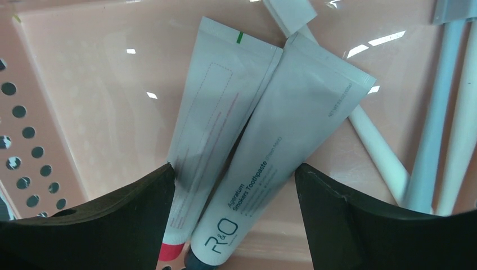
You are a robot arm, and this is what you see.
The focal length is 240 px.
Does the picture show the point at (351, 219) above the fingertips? No
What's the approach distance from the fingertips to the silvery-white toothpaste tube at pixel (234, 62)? Roughly 1.1 inches
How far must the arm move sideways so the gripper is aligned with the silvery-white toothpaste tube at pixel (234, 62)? Right by 0.2 inches
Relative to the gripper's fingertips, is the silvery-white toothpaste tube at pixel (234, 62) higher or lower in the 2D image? Higher
